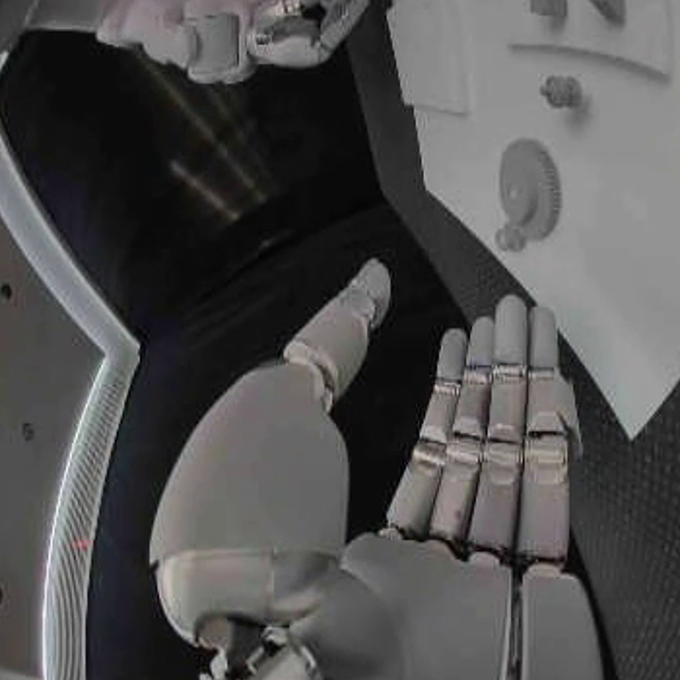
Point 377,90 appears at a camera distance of 45.4 cm.
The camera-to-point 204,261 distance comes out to 136.1 cm.
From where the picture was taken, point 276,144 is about 111.2 cm away.
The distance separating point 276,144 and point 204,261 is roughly 62.5 cm.
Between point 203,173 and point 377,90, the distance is 97.1 cm.
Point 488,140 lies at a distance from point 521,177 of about 6.8 cm.
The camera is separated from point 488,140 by 19.2 cm.
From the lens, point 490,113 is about 17.3 cm away.
